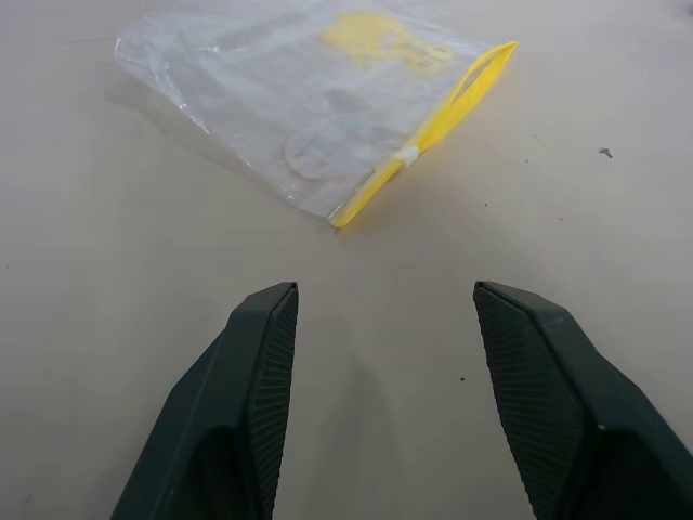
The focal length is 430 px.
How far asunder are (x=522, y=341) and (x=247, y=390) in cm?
4.8

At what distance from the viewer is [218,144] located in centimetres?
17.4

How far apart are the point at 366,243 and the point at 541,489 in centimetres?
9.5

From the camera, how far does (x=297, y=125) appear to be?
17.9 cm

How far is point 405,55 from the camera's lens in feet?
0.678

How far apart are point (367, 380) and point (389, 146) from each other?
9.9 cm

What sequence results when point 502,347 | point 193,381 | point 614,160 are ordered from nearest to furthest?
point 193,381 → point 502,347 → point 614,160

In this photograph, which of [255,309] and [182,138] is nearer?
[255,309]

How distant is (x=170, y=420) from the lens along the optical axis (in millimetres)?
60

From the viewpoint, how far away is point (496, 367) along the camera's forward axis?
3.66 inches

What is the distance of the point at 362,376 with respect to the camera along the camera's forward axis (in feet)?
0.384

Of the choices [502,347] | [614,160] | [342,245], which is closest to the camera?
[502,347]

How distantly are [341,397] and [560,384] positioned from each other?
63mm

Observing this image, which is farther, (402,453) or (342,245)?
(342,245)

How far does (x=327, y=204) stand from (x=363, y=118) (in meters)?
0.047

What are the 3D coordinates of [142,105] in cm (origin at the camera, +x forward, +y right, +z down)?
(18.3, -8.7, -6.9)

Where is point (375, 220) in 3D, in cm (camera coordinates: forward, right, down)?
(15.7, 1.1, -1.7)

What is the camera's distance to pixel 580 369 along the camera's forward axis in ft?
0.206

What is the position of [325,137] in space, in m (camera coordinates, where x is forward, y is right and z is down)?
(0.176, -0.008, -0.053)

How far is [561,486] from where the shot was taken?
0.065 meters

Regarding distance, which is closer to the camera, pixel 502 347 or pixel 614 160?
pixel 502 347

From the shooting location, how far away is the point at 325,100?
7.34 inches
